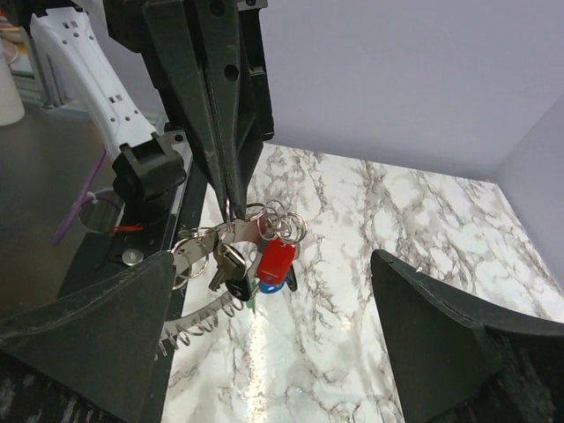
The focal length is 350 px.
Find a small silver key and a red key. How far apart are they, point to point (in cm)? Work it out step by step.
Small silver key: at (232, 266), depth ≈ 20.4 cm
Red key: at (278, 255), depth ≈ 21.4 cm
Offset across the image ≈ 2.8 cm
Depth offset = 21.4 - 20.4 = 1.0 cm
Total distance = √(offset across the image² + depth offset²) = √(2.8² + 1.0²) = 3.0 cm
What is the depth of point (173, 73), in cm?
18.9
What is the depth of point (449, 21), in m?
0.626
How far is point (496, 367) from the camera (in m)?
0.061
